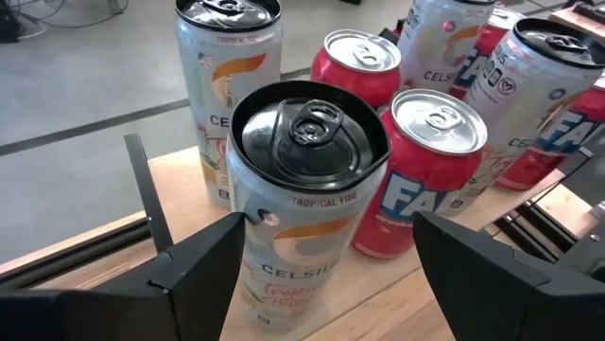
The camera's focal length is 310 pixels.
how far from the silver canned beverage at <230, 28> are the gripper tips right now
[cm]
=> 10 cm
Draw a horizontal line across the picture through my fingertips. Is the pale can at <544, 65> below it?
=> No
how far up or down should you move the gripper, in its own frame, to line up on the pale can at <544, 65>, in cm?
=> Up 5 cm
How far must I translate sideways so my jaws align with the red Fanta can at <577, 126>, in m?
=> Right 0.20 m
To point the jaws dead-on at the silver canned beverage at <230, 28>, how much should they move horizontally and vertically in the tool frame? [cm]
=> Left 5 cm; up 7 cm
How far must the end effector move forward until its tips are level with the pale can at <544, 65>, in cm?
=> 9 cm
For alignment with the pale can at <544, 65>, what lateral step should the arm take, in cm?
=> Right 13 cm
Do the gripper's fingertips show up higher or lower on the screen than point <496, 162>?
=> Lower
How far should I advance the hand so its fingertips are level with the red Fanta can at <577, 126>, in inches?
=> 6 in
